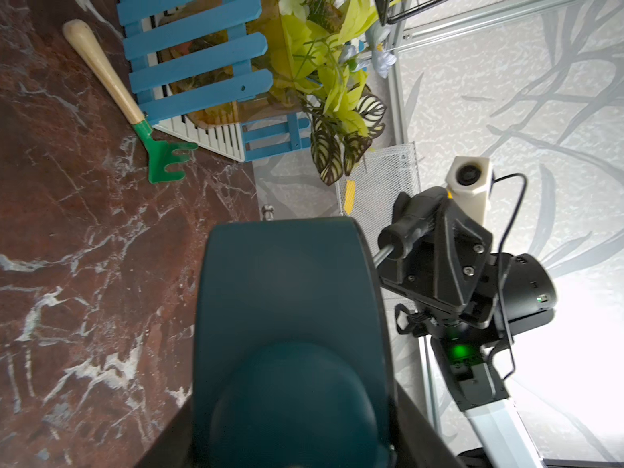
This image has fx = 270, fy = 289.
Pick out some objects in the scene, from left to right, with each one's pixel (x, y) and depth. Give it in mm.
blue wooden fence planter: [232, 16]; 289 mm
artificial green plant: [321, 65]; 346 mm
white metal mesh panel: [383, 173]; 670 mm

